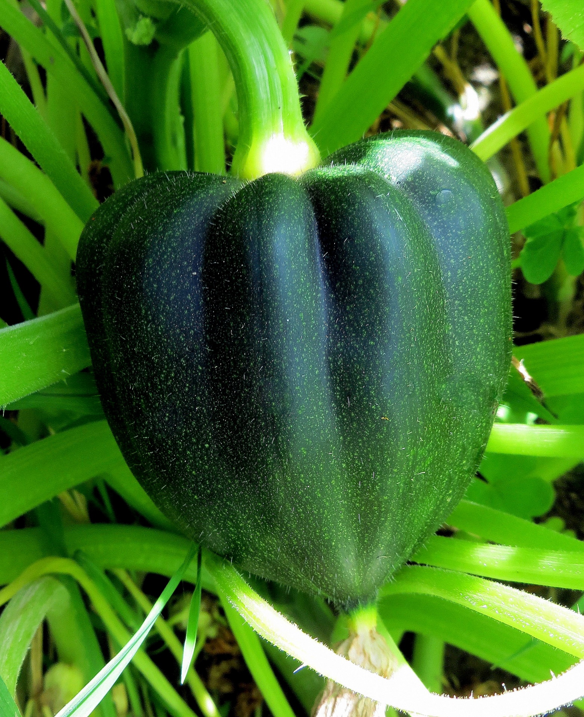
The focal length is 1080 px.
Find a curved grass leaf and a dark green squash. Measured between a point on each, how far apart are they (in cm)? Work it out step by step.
Curved grass leaf: pixel (192, 624), depth ≈ 29.1 cm
Dark green squash: pixel (306, 350), depth ≈ 28.2 cm
Difference across the image ≈ 8.0 cm
Depth difference = 29.1 − 28.2 = 0.9 cm
Straight-line distance = √(difference across the image² + depth difference²) = √(8.0² + 0.9²) = 8.1 cm
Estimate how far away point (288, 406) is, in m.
0.28
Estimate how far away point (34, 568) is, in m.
0.36
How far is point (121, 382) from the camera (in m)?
0.30
